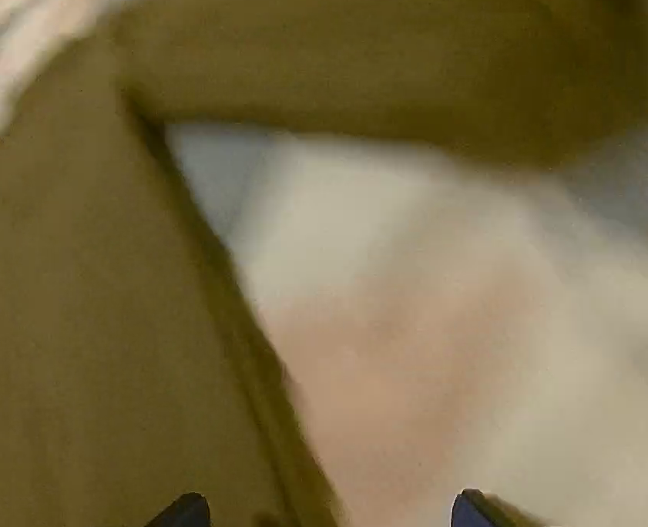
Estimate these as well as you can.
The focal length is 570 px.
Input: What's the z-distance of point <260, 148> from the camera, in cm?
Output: around 25.1 cm
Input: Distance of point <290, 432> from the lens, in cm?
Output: around 19.1 cm
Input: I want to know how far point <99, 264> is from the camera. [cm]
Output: around 27.7 cm
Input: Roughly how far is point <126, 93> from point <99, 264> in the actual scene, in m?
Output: around 0.109 m
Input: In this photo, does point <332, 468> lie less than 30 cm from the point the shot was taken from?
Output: yes
